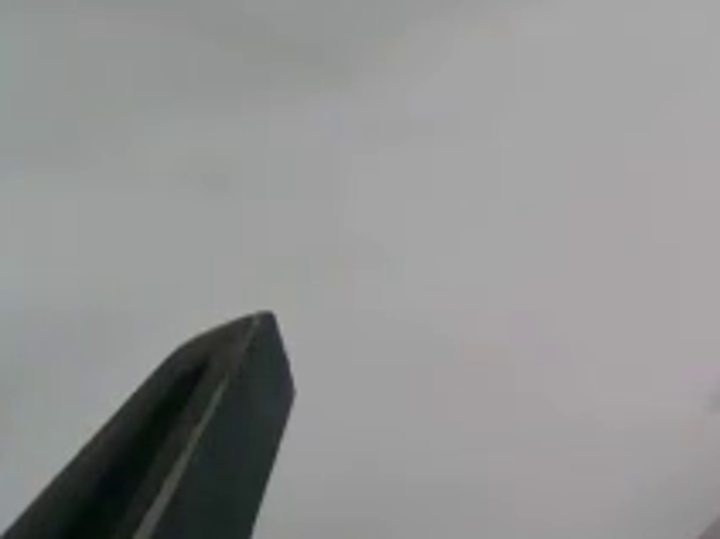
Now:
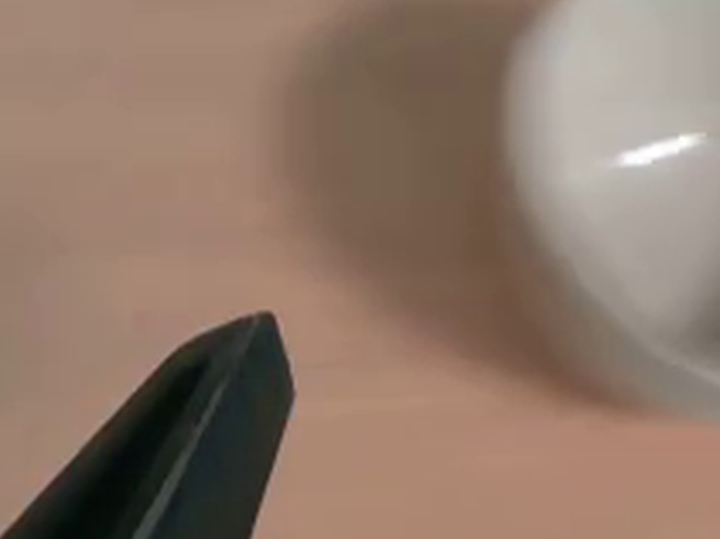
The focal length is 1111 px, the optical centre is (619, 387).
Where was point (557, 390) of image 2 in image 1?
out of view
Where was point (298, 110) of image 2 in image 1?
out of view
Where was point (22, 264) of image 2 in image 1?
out of view
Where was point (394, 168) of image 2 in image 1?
out of view
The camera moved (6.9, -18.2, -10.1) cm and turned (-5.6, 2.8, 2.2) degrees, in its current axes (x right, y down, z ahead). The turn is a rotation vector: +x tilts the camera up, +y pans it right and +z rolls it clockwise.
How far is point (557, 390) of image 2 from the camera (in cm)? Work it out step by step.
Match in image 1: out of view, so can't triangulate
Estimated depth: about 27.6 cm
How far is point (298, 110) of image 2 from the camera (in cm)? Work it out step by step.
Match in image 1: out of view, so can't triangulate
Estimated depth: about 28.7 cm
